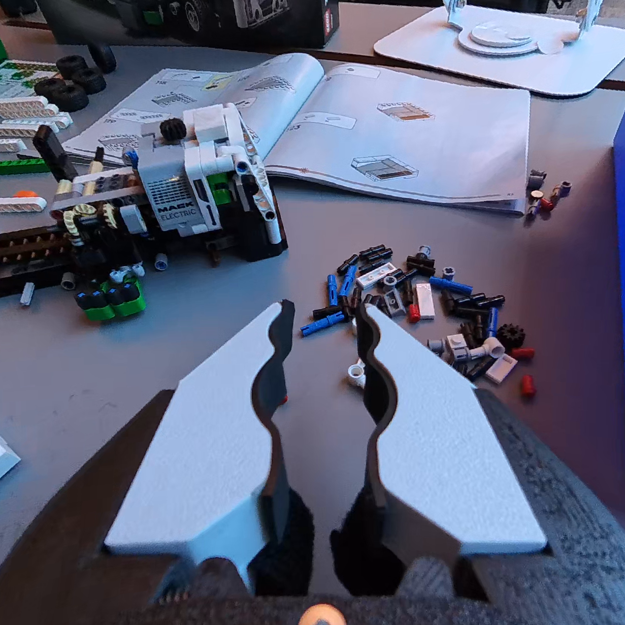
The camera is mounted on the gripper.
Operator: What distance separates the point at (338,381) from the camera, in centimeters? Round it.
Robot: approx. 20 centimeters
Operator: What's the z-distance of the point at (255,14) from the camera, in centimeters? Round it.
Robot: approx. 48 centimeters
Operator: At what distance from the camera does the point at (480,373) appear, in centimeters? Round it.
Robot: approx. 19 centimeters
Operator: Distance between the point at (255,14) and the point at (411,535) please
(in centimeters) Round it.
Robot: approx. 55 centimeters
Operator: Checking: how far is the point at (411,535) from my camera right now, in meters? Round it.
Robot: approx. 0.06 meters
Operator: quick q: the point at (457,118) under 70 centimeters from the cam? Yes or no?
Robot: yes
